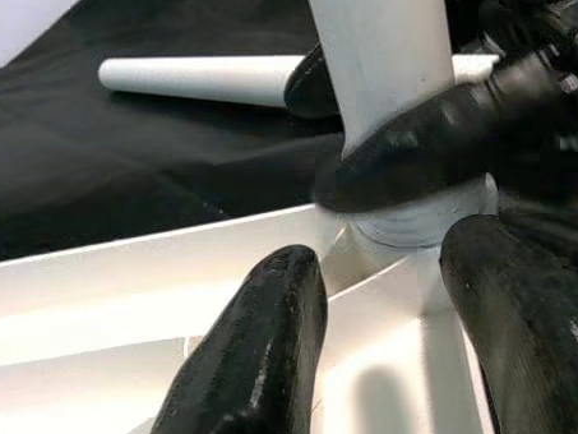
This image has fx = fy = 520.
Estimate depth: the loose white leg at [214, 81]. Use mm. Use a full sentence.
The image puts the loose white leg at [214, 81] at a depth of 346 mm.
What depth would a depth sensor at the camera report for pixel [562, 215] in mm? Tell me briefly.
The image puts pixel [562, 215] at a depth of 207 mm.
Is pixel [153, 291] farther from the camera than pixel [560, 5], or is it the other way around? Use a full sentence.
Of the pair pixel [153, 291] and pixel [560, 5], the one farther out is pixel [153, 291].
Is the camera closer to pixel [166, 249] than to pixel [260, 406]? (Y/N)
N.
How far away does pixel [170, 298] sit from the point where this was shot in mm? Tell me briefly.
Measured from the camera, pixel [170, 298] is 222 mm away.
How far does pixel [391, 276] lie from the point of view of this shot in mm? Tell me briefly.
Pixel [391, 276] lies at roughly 161 mm from the camera.
